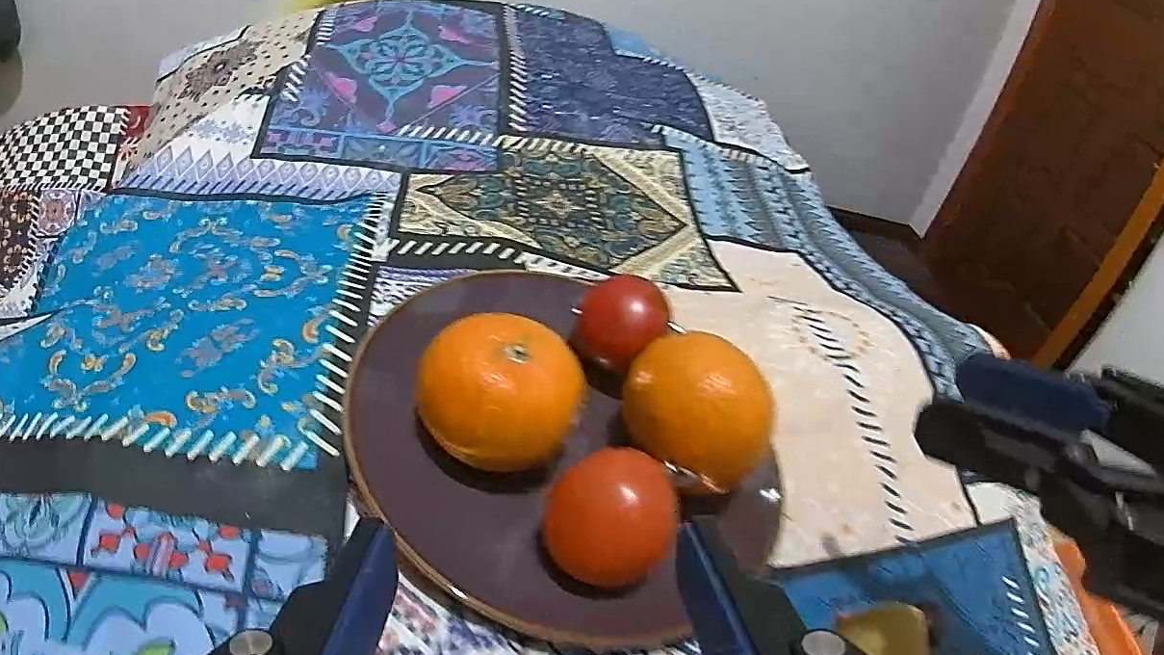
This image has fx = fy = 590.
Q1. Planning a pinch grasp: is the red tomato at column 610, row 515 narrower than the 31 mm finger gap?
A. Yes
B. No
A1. B

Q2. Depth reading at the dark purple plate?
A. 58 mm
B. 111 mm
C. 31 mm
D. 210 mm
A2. D

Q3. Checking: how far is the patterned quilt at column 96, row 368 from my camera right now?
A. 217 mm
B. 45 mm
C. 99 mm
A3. A

